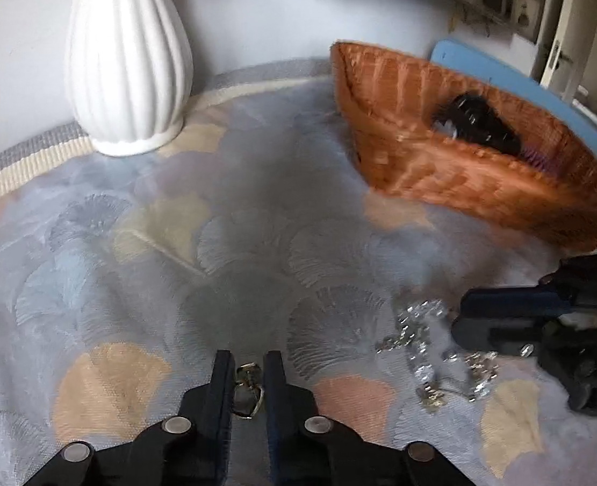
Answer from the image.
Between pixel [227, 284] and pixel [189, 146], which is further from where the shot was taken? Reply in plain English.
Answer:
That would be pixel [189, 146].
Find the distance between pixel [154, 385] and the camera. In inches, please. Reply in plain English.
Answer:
I'd estimate 4.5in.
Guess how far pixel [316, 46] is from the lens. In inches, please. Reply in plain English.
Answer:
Estimated at 15.0in.
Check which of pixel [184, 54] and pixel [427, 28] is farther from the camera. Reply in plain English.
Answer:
Pixel [427, 28] is farther.
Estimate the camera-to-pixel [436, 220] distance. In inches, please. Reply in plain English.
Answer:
8.2in or so.
